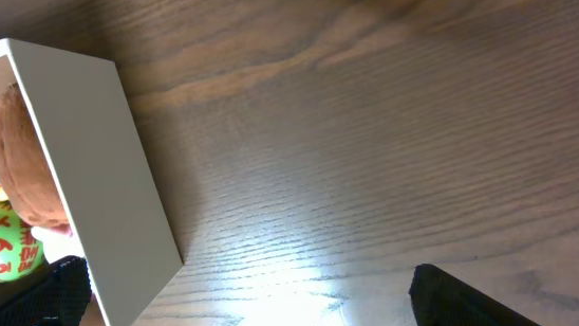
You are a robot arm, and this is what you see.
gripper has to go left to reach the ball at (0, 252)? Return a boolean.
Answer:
true
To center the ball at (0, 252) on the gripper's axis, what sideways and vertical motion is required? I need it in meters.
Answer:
Shift 0.196m to the left and 0.105m down.
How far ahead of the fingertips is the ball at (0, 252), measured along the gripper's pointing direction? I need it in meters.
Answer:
0.141m along the approach axis.
